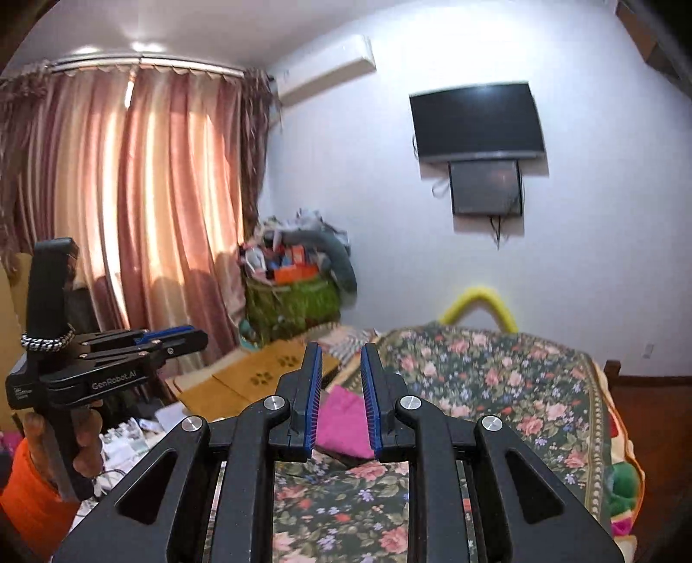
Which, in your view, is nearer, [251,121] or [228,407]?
[228,407]

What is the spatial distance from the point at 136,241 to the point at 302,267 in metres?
1.106

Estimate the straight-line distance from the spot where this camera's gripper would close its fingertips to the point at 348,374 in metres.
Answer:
0.702

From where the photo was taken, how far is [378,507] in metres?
0.309

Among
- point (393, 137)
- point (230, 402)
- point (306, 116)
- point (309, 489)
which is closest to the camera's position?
point (309, 489)

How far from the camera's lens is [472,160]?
1167 millimetres

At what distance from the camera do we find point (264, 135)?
198.0 centimetres

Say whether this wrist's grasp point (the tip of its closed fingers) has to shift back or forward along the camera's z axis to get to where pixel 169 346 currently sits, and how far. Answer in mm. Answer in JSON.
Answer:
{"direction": "forward", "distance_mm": 44}

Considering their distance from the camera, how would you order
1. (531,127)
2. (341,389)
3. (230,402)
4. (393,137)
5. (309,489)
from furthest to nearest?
(393,137) > (531,127) > (230,402) > (341,389) > (309,489)

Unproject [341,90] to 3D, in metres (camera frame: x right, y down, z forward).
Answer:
(0.028, -1.424, 1.556)

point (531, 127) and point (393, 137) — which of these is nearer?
point (531, 127)

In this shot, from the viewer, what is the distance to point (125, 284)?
4.137ft

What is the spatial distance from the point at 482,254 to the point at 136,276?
6.751 ft

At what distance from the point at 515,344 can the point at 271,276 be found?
146.6 cm

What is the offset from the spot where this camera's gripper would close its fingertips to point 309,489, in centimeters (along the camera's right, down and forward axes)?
(-4.8, 29.8, 22.1)

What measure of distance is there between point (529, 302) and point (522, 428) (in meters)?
1.066

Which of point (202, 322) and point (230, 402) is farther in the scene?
point (202, 322)

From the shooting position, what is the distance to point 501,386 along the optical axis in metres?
0.594

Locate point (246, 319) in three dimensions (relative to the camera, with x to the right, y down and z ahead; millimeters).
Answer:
(-678, 237, 1890)

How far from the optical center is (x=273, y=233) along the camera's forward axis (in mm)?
1944

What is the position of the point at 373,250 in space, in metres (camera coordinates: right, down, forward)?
(0.237, -0.252, 1.773)

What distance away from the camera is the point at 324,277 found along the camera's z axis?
183.3 cm

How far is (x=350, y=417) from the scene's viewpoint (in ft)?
1.823

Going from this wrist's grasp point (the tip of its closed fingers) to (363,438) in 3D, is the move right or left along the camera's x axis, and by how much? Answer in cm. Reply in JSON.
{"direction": "right", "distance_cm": 5.2}

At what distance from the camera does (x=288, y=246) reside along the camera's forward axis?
1.858 meters

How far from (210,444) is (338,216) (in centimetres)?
189.3

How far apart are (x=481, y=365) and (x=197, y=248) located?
1.732 metres
